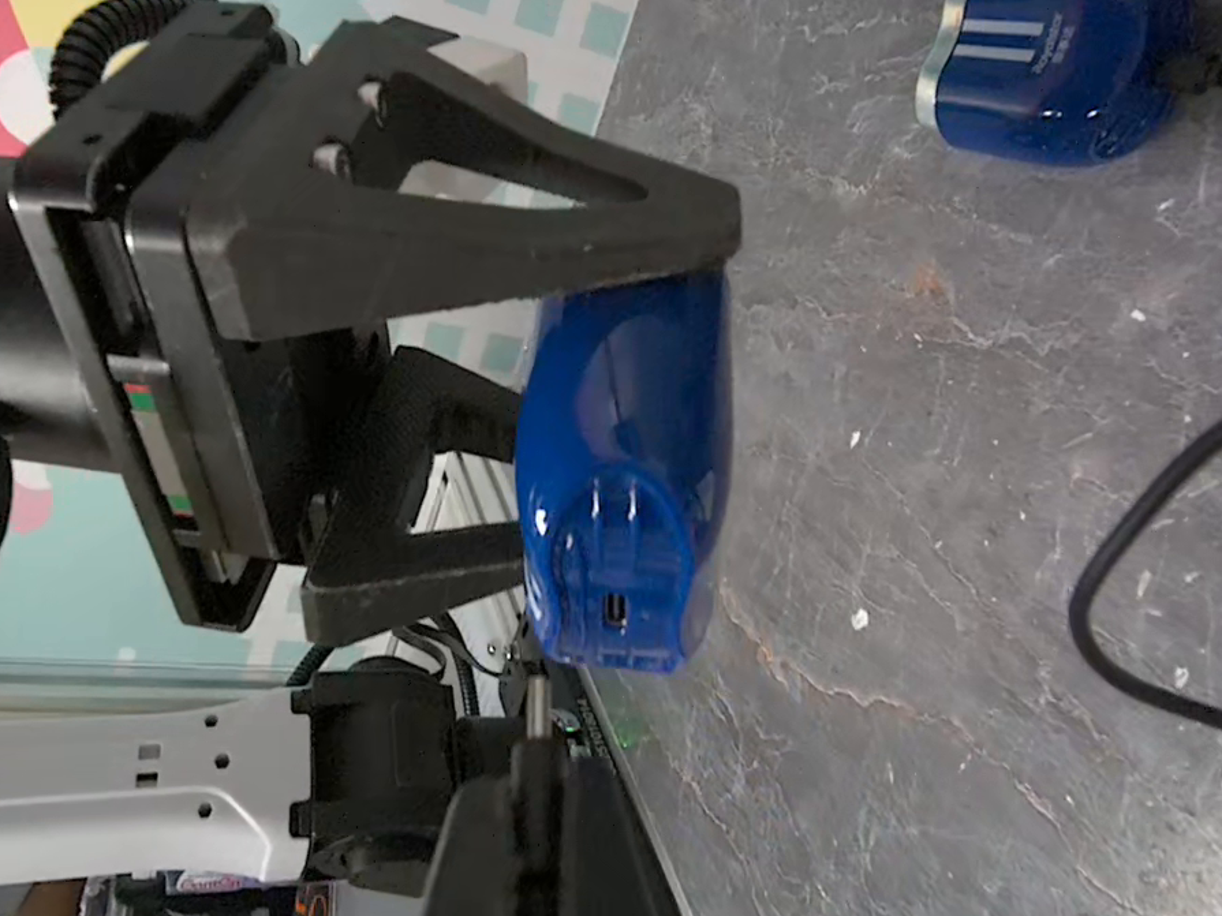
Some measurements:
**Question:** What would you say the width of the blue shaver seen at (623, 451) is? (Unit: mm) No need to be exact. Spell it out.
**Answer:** thirty-two millimetres

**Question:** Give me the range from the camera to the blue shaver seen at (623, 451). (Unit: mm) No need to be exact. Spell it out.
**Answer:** one hundred thirty-four millimetres

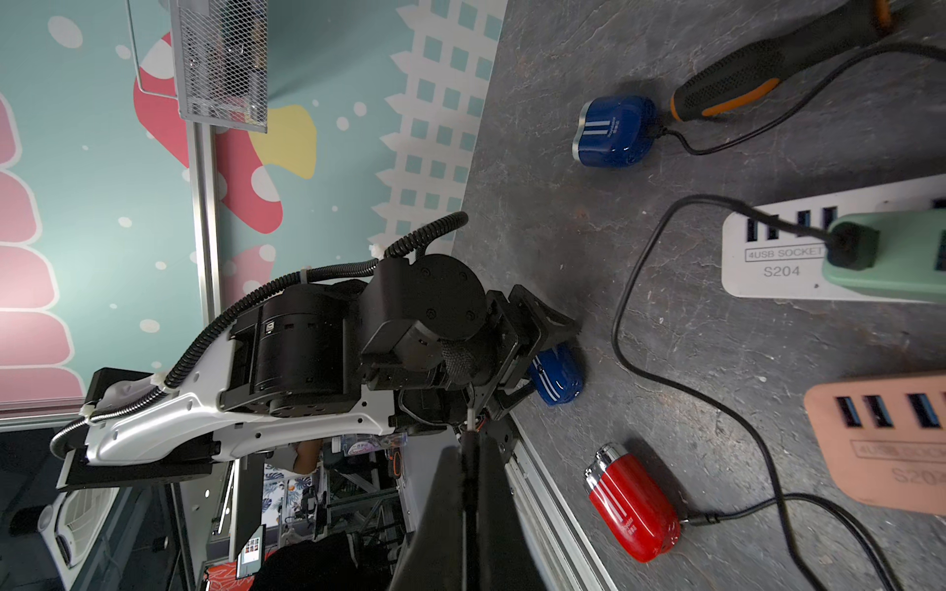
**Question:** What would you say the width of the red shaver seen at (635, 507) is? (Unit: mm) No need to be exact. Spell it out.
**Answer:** fifty-one millimetres

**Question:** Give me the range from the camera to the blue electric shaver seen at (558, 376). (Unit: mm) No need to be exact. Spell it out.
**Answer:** three hundred twenty-six millimetres

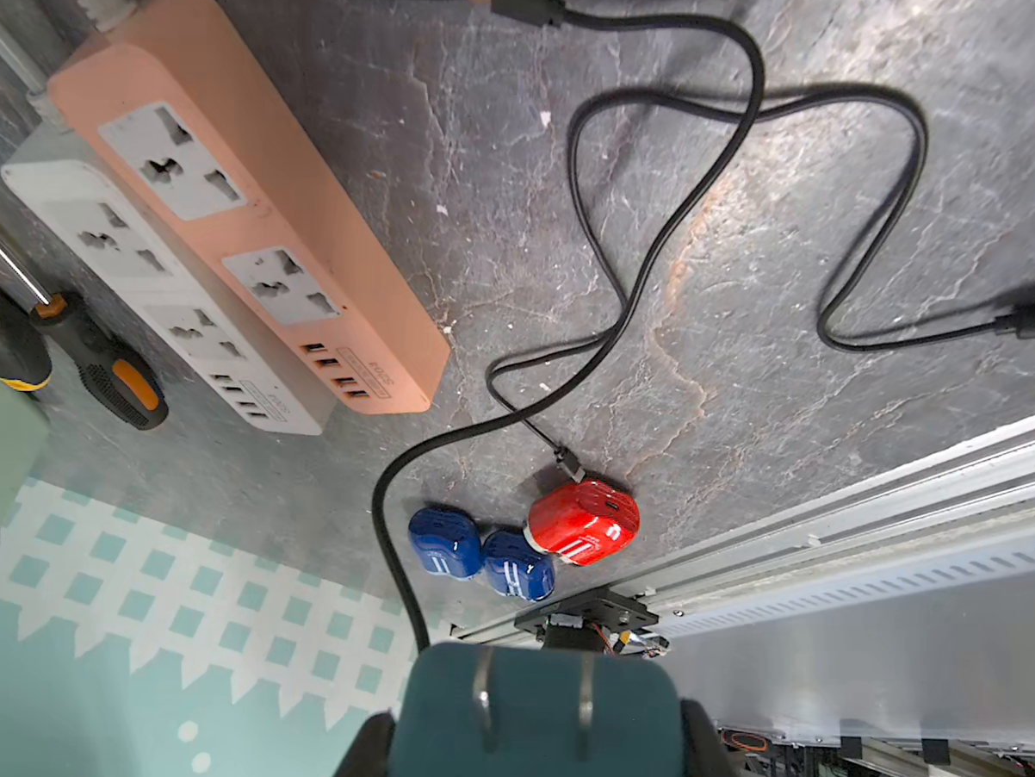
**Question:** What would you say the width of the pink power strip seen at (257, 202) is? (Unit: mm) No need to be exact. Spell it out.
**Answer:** fifty-six millimetres

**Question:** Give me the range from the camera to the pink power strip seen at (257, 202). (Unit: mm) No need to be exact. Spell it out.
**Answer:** one hundred eighty-five millimetres

